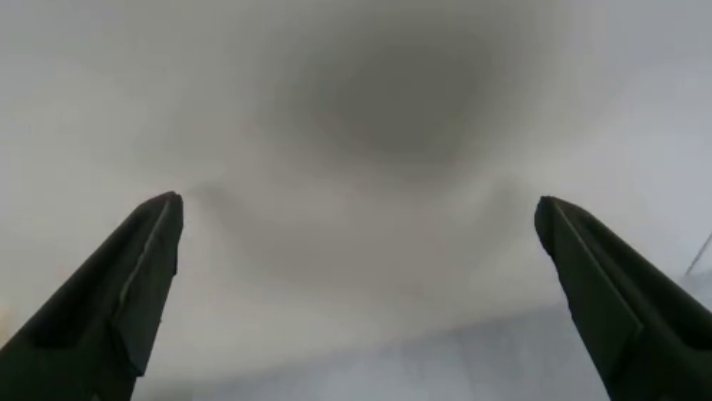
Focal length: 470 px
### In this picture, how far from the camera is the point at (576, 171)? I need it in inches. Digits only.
7.9

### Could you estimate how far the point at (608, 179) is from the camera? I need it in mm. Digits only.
211

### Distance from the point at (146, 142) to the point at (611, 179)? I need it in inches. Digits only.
7.5

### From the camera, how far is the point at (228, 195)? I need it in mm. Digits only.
174

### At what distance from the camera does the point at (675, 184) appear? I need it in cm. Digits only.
23.4

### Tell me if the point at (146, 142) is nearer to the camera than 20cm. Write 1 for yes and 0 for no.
1

